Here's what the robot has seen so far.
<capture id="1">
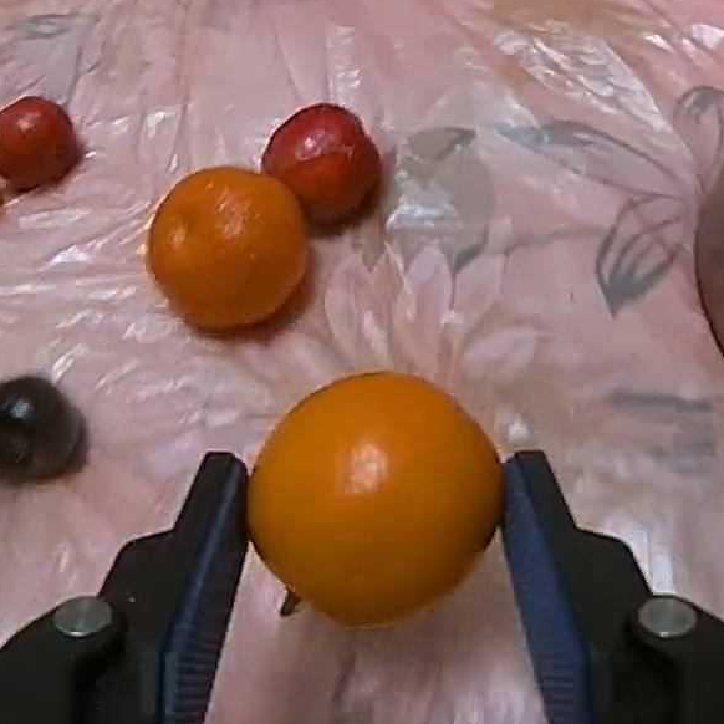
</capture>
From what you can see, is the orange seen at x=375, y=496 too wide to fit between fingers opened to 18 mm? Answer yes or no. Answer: yes
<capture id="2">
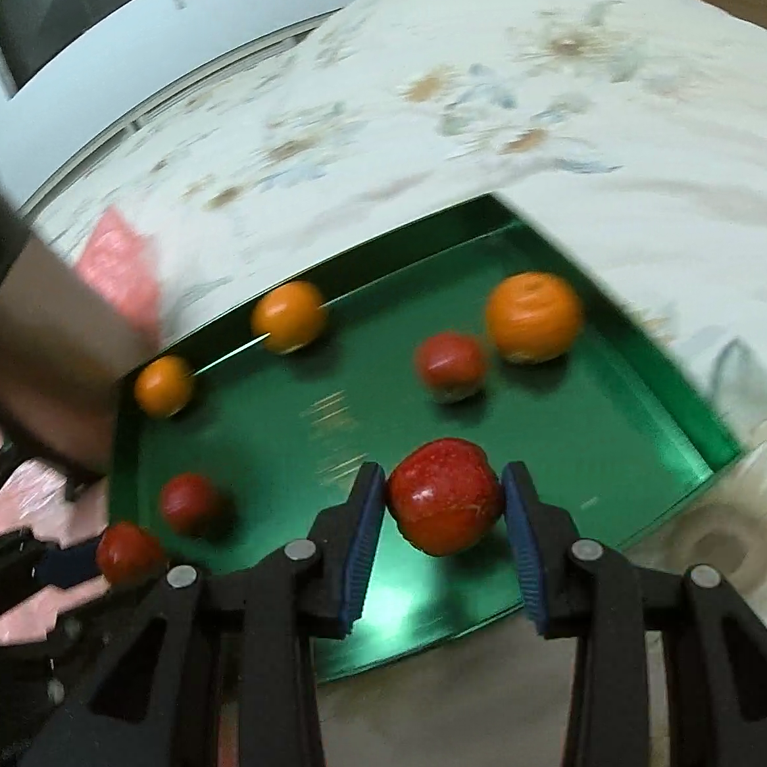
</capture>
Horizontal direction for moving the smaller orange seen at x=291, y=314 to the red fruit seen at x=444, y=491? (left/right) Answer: right
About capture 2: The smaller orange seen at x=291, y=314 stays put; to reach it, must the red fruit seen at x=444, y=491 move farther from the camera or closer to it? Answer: farther
